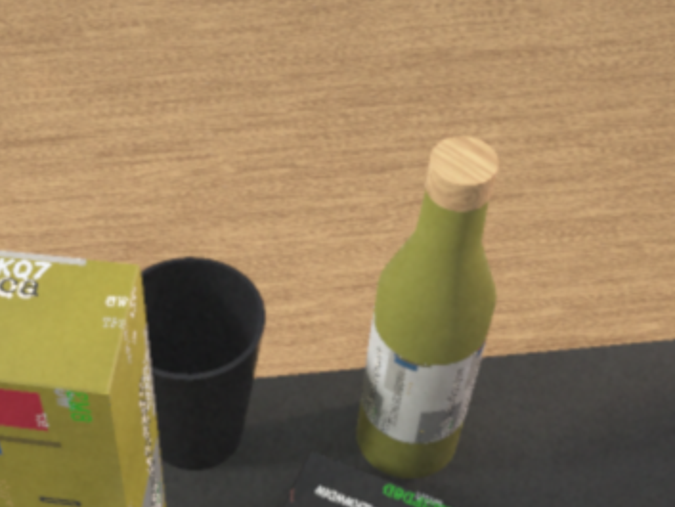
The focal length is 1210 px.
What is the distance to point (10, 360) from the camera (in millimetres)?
392

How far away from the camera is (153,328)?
0.680m

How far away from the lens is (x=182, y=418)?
643 mm

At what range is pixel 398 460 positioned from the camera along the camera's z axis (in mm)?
693
